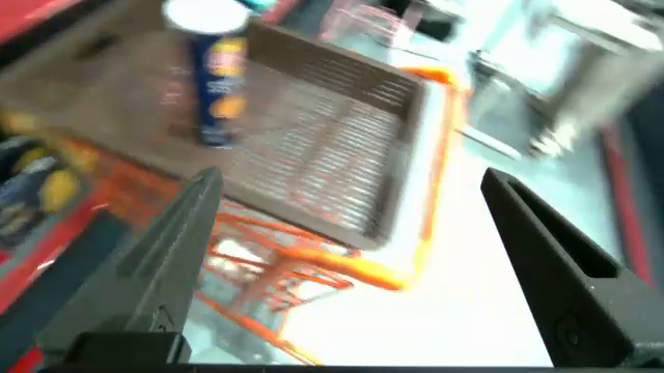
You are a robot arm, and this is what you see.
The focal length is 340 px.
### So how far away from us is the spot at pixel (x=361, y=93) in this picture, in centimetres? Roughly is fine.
63 cm.

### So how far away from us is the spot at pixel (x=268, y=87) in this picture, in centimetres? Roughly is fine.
60 cm.

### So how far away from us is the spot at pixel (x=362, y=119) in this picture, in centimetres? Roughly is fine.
61 cm.

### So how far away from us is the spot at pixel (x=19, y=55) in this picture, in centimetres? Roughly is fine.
45 cm.

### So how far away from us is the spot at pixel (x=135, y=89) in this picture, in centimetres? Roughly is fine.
53 cm.

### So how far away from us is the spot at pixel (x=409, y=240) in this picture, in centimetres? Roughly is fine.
40 cm.

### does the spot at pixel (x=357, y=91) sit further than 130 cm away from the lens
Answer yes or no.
No.

